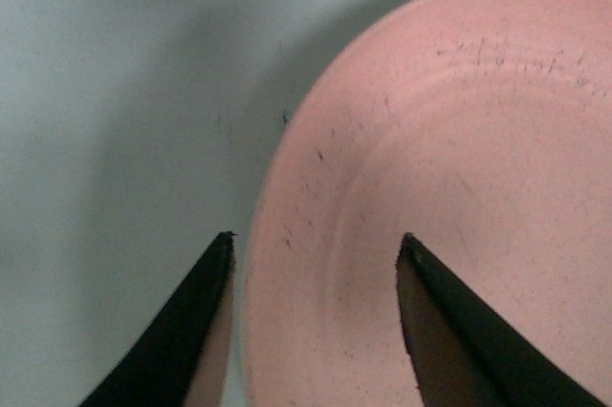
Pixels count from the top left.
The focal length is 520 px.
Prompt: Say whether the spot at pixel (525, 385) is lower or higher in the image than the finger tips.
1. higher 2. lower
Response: 2.

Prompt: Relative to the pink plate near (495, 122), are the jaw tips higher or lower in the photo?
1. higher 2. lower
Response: 2.

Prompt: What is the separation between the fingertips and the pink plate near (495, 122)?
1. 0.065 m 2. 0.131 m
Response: 2.

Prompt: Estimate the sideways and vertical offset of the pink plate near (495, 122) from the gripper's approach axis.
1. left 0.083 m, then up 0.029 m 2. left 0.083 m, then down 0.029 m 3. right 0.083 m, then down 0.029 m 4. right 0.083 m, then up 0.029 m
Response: 3.

